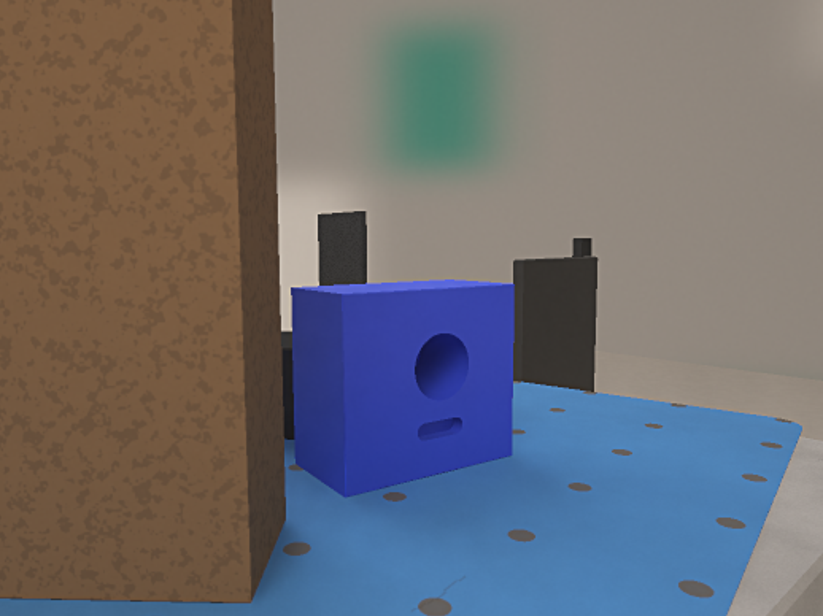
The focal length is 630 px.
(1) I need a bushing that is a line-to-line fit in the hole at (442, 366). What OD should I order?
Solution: 29 mm
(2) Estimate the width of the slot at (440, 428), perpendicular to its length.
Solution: 8 mm
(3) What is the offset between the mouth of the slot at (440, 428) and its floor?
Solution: 6 mm
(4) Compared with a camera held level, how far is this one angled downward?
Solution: 6 degrees
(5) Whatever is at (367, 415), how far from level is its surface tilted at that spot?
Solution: 90 degrees
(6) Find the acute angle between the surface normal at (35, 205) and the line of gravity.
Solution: 90 degrees
